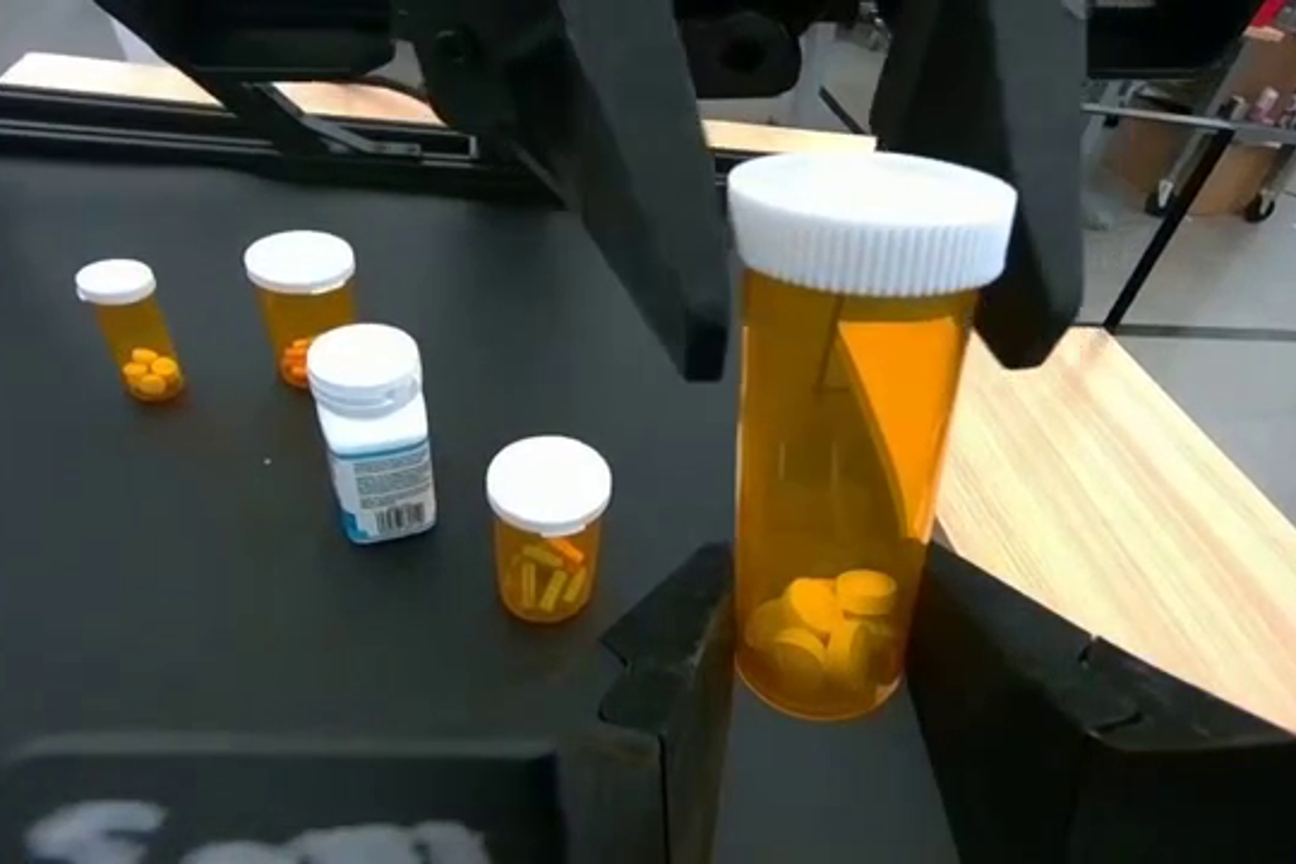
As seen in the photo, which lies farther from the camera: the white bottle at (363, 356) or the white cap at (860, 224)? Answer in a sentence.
In this photo, of the white bottle at (363, 356) and the white cap at (860, 224), the more distant one is the white bottle.
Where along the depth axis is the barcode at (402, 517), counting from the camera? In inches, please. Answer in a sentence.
The distance between the lens and the barcode at (402, 517) is 12.8 in.
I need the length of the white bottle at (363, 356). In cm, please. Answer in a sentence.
The longest side of the white bottle at (363, 356) is approximately 8.9 cm.
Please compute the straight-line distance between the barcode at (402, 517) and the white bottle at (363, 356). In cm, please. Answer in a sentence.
Taking depth into account, the barcode at (402, 517) and the white bottle at (363, 356) are 7.2 cm apart.
